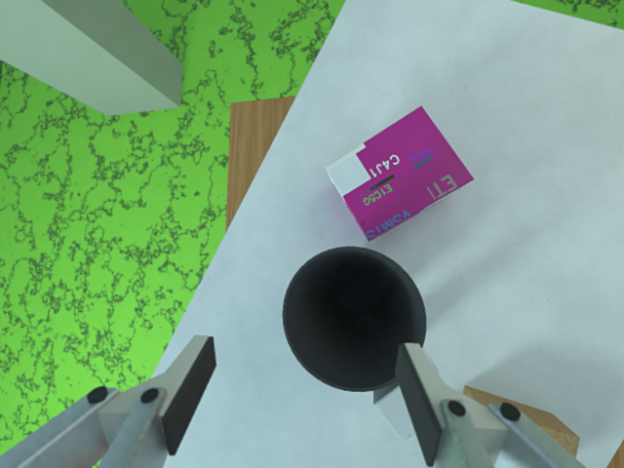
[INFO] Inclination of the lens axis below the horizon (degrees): 77
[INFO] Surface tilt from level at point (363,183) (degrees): 0
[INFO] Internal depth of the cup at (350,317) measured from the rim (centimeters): 12.4
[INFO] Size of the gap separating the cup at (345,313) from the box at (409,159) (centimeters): 1.5
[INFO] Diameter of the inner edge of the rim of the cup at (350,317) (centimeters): 8.2
